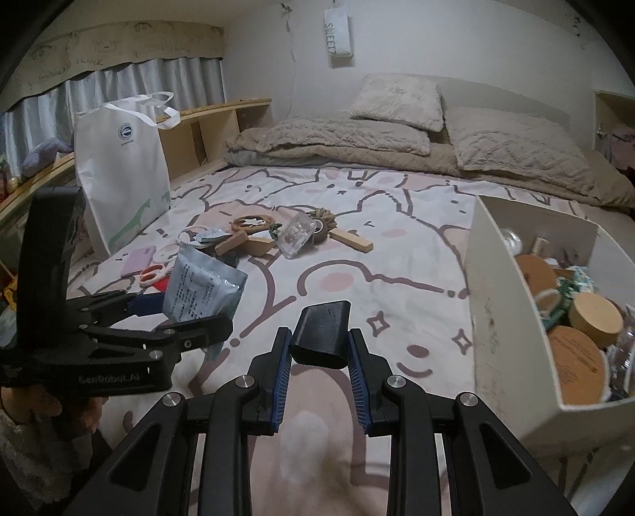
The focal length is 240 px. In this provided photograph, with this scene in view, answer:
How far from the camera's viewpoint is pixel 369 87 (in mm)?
816

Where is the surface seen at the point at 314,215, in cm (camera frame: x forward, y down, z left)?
(45.2, -10.9, 0.9)

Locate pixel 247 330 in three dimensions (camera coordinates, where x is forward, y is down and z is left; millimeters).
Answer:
(275, 68, 85)

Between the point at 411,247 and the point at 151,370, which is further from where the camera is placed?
the point at 411,247

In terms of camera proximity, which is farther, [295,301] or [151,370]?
[295,301]

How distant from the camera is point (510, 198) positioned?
51.1cm

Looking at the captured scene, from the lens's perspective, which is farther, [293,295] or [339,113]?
[339,113]

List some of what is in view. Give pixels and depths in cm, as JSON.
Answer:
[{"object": "white open-topped storage box", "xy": [512, 330], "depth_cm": 13.3}, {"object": "small black rounded plastic case", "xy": [322, 334], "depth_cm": 10.9}]

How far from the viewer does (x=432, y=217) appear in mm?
453

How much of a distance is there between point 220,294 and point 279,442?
0.426 ft

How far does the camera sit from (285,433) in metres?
0.172

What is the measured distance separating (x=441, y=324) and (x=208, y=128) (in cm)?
128.9

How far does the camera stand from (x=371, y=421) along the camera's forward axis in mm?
65

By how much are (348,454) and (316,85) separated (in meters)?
1.422

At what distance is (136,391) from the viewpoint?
0.081 m

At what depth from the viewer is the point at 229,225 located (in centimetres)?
52.9

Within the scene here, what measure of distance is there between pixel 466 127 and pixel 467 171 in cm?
23.4

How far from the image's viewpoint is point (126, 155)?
39.2cm
